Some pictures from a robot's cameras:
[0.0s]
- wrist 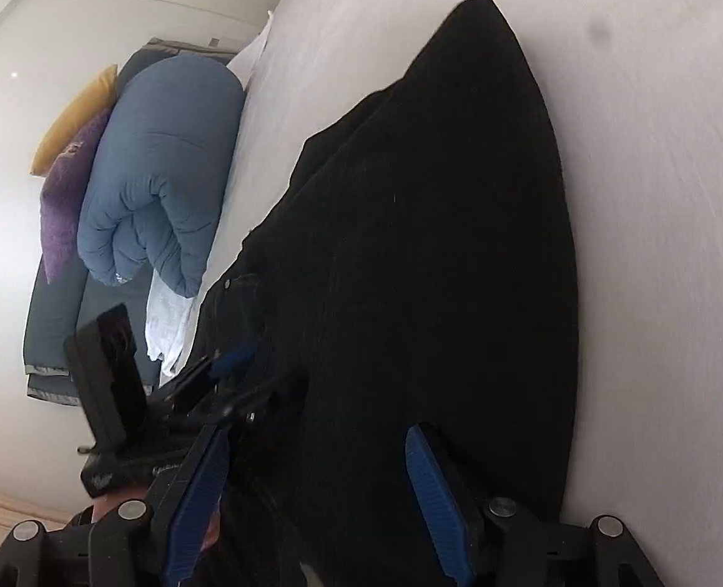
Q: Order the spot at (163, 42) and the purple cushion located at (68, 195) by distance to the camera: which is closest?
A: the purple cushion located at (68, 195)
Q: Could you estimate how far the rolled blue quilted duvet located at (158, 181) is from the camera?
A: approx. 86.6 centimeters
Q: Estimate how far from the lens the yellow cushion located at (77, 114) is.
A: approx. 101.5 centimeters
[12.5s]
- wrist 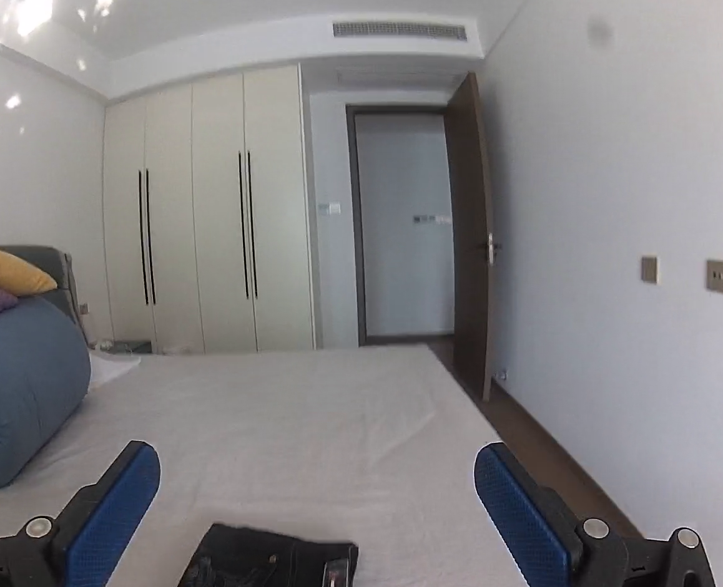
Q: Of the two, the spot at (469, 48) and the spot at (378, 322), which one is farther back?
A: the spot at (378, 322)
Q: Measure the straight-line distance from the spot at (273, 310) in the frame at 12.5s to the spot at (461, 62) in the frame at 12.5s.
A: approx. 241.4 centimeters
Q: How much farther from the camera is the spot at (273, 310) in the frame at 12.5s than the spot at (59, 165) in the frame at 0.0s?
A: 186.0 centimeters
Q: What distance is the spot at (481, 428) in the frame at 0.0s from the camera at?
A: approx. 11.1 centimeters
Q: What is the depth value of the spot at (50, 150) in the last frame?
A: approx. 196.1 centimeters
